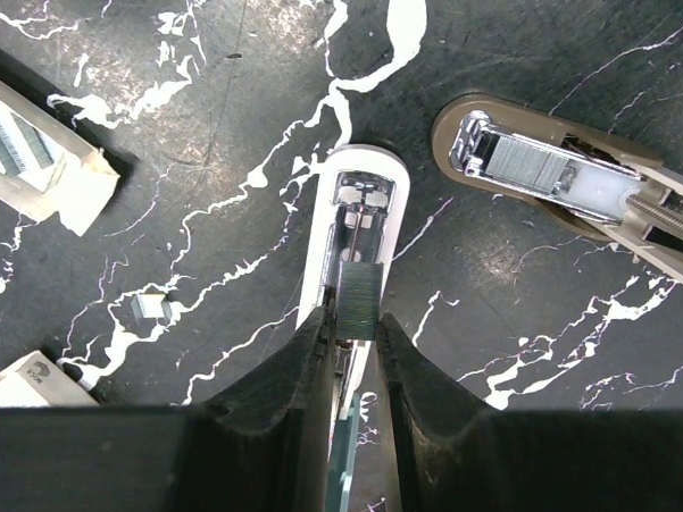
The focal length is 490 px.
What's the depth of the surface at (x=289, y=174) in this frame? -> Approx. 17.0 centimeters
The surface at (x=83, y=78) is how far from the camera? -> Approx. 15.9 centimeters
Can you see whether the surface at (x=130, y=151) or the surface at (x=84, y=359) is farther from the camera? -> The surface at (x=84, y=359)
